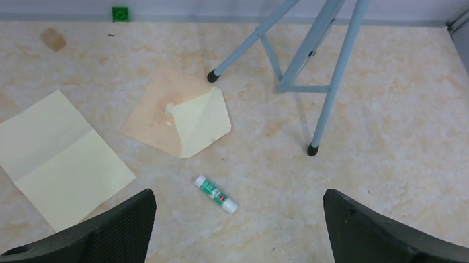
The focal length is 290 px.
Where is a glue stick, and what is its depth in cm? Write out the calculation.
Location: (202, 182)
Opposite edges: (197, 179), (235, 210)
Apparent size = √((235 − 197)² + (210 − 179)²) = 49 px
Physical size ≈ 8.1 cm
Distance from the camera = focal length × physical size ÷ apparent size = 290 × 8.1 ÷ 49 = 47.9 cm
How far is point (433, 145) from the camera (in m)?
0.624
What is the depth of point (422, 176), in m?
0.592
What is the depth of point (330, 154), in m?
0.567
